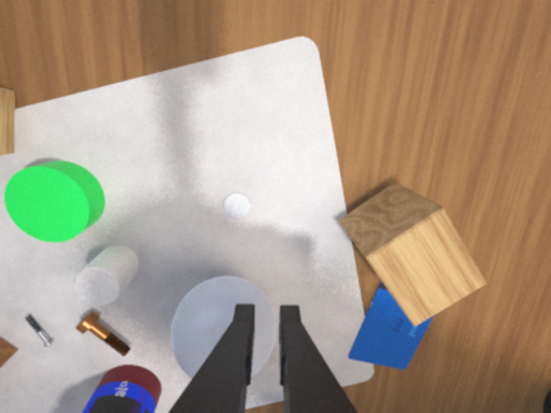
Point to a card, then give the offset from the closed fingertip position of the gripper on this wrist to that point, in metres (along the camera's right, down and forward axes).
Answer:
(386, 333), offset (0.095, 0.049, 0.098)

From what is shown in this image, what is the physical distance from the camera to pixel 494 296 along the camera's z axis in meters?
0.244

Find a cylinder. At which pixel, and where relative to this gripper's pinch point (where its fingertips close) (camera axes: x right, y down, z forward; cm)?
[107, 275], offset (-9.7, -1.3, 3.3)

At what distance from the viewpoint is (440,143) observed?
0.203 m

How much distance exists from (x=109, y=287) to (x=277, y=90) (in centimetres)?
15.8

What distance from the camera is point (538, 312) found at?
9.88 inches

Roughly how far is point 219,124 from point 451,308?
0.229 meters

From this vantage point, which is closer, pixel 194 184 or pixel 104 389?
pixel 194 184

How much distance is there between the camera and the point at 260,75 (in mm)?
183

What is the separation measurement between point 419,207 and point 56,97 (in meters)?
0.221

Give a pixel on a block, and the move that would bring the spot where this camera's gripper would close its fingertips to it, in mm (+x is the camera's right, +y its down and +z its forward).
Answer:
[413,251], offset (77, -31, 11)

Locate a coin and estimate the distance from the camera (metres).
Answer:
(237, 205), 0.205 metres

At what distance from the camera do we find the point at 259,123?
0.626ft

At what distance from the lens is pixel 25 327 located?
0.743ft

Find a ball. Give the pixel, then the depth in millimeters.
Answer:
[213,318], 168 millimeters

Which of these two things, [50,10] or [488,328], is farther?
[488,328]

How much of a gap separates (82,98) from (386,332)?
27.3 cm

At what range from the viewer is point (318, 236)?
0.712 feet

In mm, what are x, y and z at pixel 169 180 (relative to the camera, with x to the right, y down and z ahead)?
(-70, -17, 199)

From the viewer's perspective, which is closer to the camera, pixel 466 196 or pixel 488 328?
pixel 466 196

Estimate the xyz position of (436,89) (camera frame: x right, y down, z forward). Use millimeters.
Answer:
(102, -74, 192)

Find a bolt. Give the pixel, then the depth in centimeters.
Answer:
(102, 332), 22.0 centimeters

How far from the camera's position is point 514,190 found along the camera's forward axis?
0.216 meters
